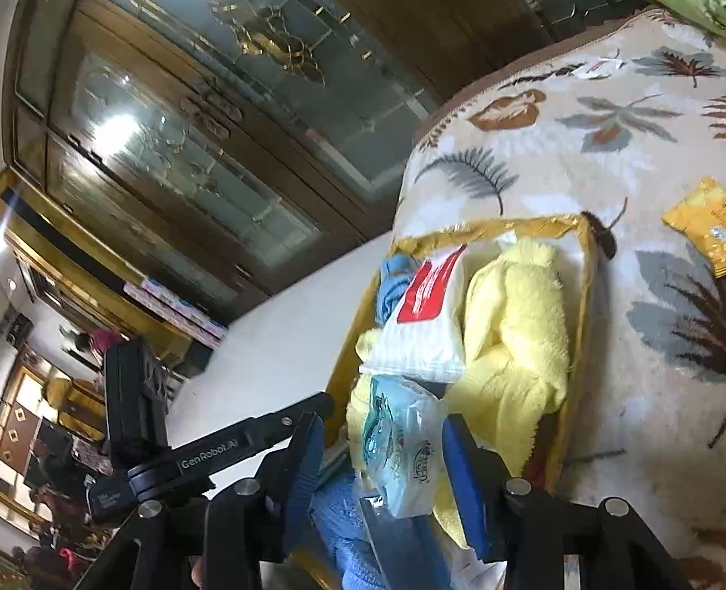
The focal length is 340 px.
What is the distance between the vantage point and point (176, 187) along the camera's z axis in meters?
1.552

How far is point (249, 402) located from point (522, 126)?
61.55 inches

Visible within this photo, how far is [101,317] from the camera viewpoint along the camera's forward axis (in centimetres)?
232.4

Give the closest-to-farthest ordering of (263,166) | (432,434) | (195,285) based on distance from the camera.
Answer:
(432,434) < (263,166) < (195,285)

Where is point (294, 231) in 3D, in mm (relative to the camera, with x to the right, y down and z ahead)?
(-337, -314, 1648)

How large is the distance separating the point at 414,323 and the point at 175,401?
3.139 meters

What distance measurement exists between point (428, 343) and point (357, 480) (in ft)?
0.331

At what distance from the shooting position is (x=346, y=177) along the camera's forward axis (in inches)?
52.82

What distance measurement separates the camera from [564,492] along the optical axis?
0.144 metres

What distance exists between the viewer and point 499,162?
1.187 feet

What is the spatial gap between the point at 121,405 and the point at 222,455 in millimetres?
72

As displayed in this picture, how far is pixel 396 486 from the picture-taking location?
11.9cm

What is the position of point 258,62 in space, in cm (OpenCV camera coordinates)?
(-38.4, -84.7, 98.9)

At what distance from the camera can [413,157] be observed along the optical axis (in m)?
0.595

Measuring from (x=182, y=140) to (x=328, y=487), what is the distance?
160.3cm

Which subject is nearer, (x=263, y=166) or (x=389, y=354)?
(x=389, y=354)

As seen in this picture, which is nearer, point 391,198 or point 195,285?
point 391,198

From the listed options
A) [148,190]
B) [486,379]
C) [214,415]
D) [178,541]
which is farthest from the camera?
[214,415]

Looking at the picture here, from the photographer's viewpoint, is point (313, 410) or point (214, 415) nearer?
point (313, 410)

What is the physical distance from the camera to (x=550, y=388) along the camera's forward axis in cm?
14.0

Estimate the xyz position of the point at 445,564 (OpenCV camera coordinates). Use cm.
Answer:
(4.1, 13.6, 13.1)

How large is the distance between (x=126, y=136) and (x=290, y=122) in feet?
3.072

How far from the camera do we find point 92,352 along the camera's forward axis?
252.5cm
